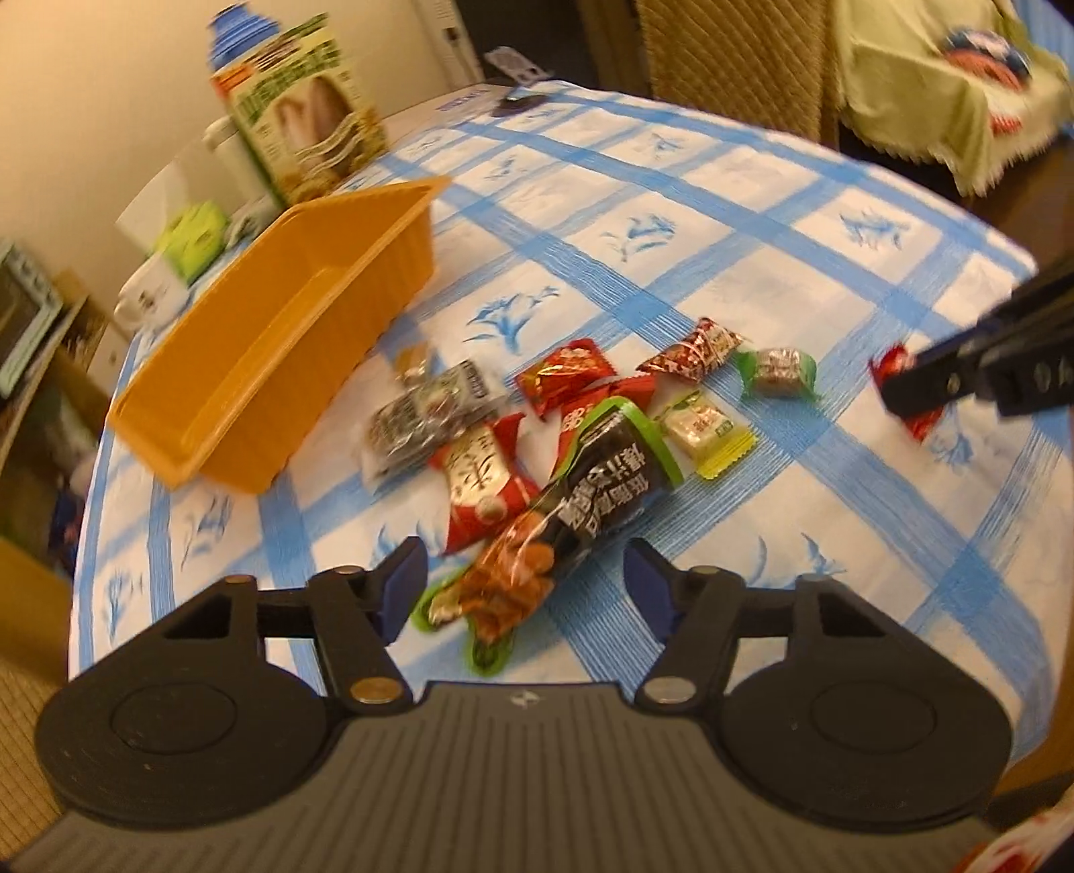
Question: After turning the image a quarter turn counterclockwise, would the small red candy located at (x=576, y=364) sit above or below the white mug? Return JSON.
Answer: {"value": "above"}

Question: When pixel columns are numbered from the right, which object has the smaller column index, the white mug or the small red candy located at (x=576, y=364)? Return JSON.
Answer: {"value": "the small red candy"}

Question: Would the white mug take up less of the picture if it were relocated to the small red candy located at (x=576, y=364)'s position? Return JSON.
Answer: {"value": "no"}

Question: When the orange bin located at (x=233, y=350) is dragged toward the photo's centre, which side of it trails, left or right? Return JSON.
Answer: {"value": "left"}

